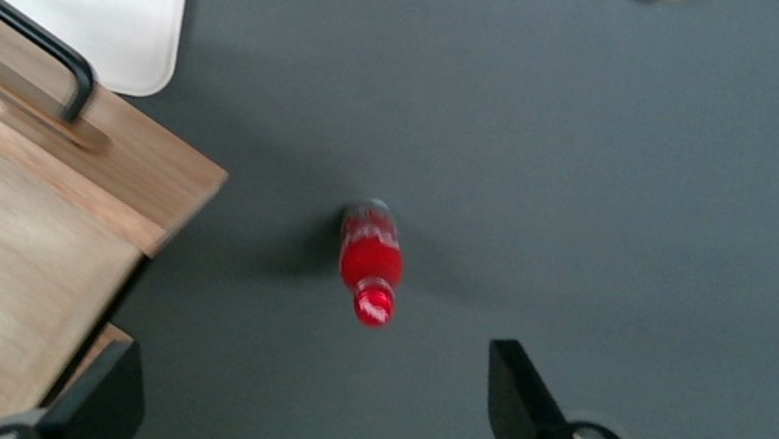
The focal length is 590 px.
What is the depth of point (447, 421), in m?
0.65
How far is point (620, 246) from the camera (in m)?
0.61
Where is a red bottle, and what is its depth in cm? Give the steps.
Position in the image: (370, 261)
Opposite edges: (339, 264), (404, 264)
Size in the image = 404 - 339 = 65 px
Real size ≈ 5.3 cm
Distance from the camera = focal length · real size / size in the image = 590 · 5.3 / 65 = 48.1 cm
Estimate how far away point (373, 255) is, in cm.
47.4
